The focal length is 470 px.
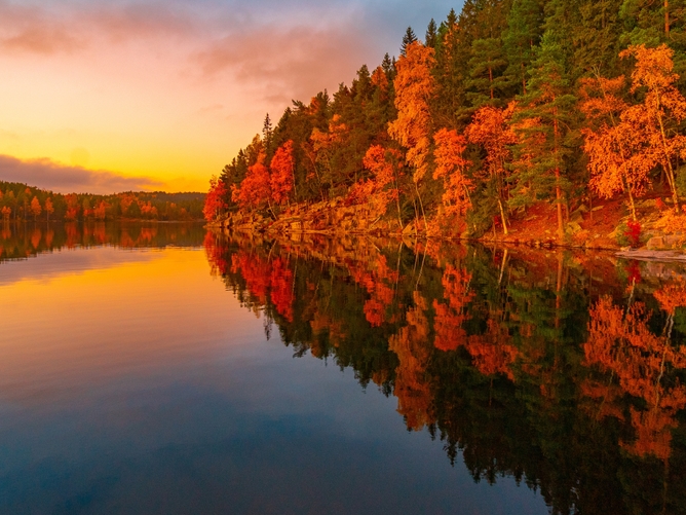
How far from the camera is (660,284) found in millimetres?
19360

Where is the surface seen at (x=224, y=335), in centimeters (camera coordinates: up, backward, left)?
(-236, -1507, 358)

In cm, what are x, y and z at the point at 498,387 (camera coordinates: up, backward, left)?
(-256, -934, -315)

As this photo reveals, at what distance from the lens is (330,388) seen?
10.5 m

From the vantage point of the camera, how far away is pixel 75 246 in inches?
2356

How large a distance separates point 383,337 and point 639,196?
1284 inches

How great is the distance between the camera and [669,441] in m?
6.79

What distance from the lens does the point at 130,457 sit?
7515mm

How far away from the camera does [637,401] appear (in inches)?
323

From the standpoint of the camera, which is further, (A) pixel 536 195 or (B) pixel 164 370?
(A) pixel 536 195

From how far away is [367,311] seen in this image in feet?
56.8

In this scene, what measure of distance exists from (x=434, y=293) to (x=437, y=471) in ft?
43.9

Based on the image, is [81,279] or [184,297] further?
[81,279]

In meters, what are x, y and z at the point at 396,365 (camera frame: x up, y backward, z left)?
(-2.55, -11.36, -1.34)

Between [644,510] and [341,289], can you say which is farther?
[341,289]

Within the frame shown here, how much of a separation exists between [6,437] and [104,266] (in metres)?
29.4

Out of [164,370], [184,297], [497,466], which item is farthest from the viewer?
[184,297]

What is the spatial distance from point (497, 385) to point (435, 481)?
3.47m

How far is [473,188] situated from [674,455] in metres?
38.7

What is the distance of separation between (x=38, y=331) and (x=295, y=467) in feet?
39.2

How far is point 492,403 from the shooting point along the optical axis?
8628 mm

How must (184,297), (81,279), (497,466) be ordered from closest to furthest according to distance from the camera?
1. (497,466)
2. (184,297)
3. (81,279)

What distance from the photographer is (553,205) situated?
3762 centimetres
